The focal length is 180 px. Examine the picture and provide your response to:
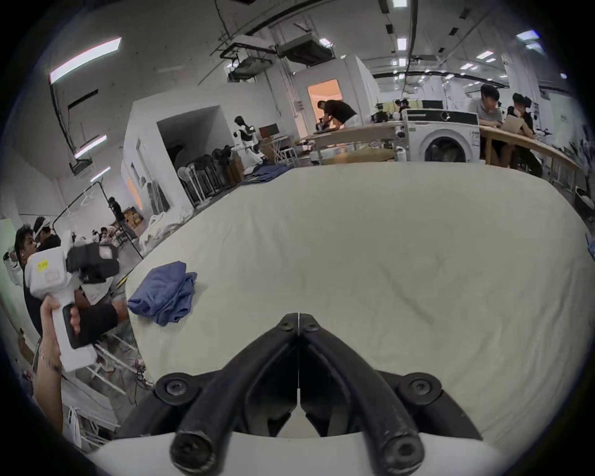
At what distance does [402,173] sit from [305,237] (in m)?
0.528

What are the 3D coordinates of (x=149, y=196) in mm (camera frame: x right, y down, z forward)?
(-3246, -918, 2909)

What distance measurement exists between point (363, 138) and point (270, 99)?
5555mm

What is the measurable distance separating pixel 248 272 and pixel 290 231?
0.498 ft

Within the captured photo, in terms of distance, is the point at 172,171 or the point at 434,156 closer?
the point at 434,156

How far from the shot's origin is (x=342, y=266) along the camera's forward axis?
30.4 centimetres

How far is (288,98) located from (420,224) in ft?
20.644

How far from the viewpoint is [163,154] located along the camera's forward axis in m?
2.829

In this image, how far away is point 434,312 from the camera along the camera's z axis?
0.177 metres

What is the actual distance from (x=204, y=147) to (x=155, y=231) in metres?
3.659

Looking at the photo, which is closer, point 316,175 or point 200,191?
point 316,175

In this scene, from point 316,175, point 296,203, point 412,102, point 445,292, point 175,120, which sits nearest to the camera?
point 445,292

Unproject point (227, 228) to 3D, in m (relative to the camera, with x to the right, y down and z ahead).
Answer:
(-0.239, -0.032, 0.578)

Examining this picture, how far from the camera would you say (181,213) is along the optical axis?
312.9 centimetres

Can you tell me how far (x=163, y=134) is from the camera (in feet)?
11.151

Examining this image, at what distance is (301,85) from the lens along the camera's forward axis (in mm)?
4655

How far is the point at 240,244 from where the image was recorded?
1.524 feet

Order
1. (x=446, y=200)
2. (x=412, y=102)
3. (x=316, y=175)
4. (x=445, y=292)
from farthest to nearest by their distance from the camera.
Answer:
(x=412, y=102)
(x=316, y=175)
(x=446, y=200)
(x=445, y=292)

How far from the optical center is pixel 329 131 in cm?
145.7

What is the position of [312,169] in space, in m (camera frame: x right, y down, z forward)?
(0.091, -0.402, 0.979)

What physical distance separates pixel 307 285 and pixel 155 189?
14.523ft

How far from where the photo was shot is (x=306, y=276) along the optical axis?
30.8 cm

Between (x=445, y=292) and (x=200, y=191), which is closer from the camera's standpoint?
(x=445, y=292)
